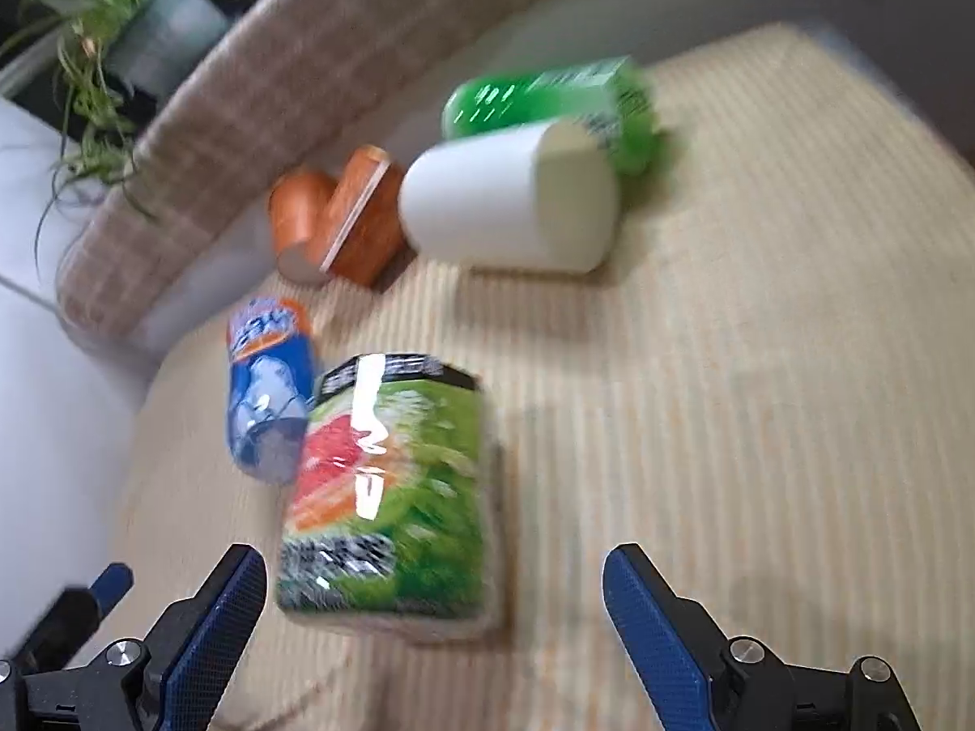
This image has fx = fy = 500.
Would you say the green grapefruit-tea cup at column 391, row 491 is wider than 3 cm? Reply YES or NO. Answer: YES.
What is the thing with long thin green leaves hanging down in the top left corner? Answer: A houseplant
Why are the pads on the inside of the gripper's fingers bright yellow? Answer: The pads on the gripper's fingers are blue, not yellow.
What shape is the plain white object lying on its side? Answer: Roughly cylindrical
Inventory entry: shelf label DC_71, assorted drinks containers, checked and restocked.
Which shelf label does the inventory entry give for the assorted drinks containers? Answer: The inventory entry gives the shelf label DC_71.
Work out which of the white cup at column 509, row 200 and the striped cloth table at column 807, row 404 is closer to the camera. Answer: striped cloth table
